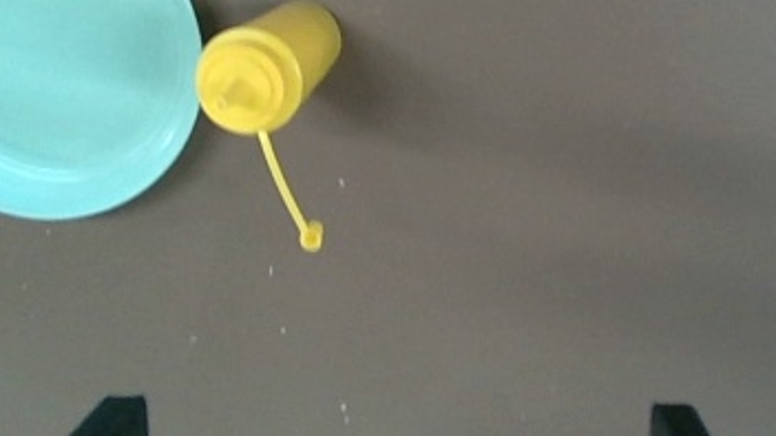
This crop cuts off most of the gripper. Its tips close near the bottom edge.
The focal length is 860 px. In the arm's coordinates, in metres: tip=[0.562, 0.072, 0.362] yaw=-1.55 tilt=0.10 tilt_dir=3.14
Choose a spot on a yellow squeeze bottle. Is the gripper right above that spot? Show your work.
Yellow squeeze bottle: at (259, 67)
Going straight down, the gripper lands at: (440, 83)
Error right in the image ~ -0.072 m
Error up in the image ~ 0.036 m
Image right, in the arm's axes = (cos(yaw), sin(yaw)) = (cos(-1.55), sin(-1.55)) = (0.021, -1.000)
Image up, in the arm's axes = (-sin(yaw), cos(yaw)) = (1.000, 0.021)
Move = error right * image right + error up * image up = -0.072 * (0.021, -1.000) + 0.036 * (1.000, 0.021) = (0.034, 0.073) m
Target = tip + move = (0.562, 0.072) + (0.034, 0.073) = (0.596, 0.145) m
Distance to move = sqrt(0.034**2 + 0.073**2) = 0.081 m
Lined up (within 0.02 m)? 0.081 >= 0.02, so no
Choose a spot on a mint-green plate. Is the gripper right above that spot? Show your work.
Mint-green plate: at (32, 40)
Going straight down, the gripper lands at: (440, 83)
Error right in the image ~ -0.242 m
Error up in the image ~ 0.029 m
Image right, in the arm's axes = (cos(yaw), sin(yaw)) = (cos(-1.55), sin(-1.55)) = (0.021, -1.000)
Image up, in the arm's axes = (-sin(yaw), cos(yaw)) = (1.000, 0.021)
Move = error right * image right + error up * image up = -0.242 * (0.021, -1.000) + 0.029 * (1.000, 0.021) = (0.024, 0.243) m
Target = tip + move = (0.562, 0.072) + (0.024, 0.243) = (0.586, 0.315) m
Distance to move = sqrt(0.024**2 + 0.243**2) = 0.244 m
Lined up (within 0.02 m)? 0.244 >= 0.02, so no
